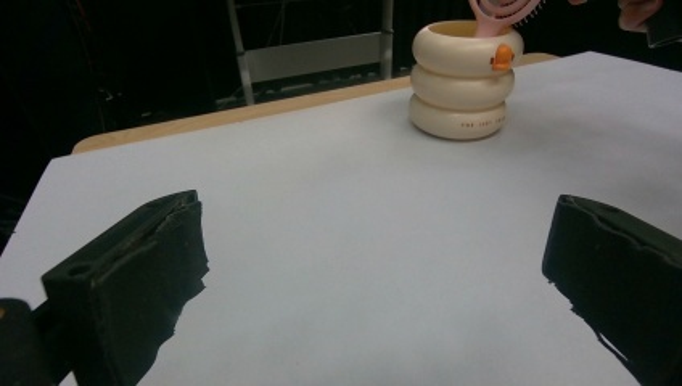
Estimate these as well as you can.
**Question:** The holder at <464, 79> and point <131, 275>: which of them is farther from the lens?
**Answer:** holder at <464, 79>

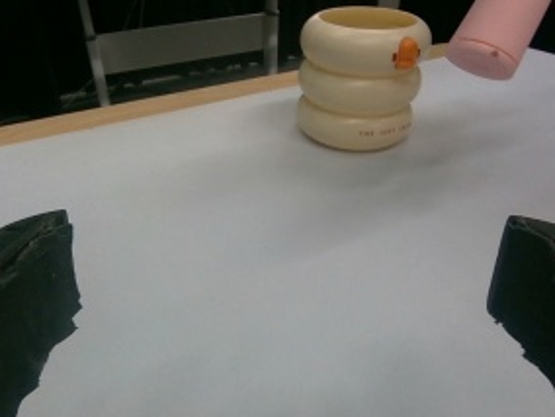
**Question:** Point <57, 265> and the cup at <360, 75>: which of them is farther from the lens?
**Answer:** cup at <360, 75>

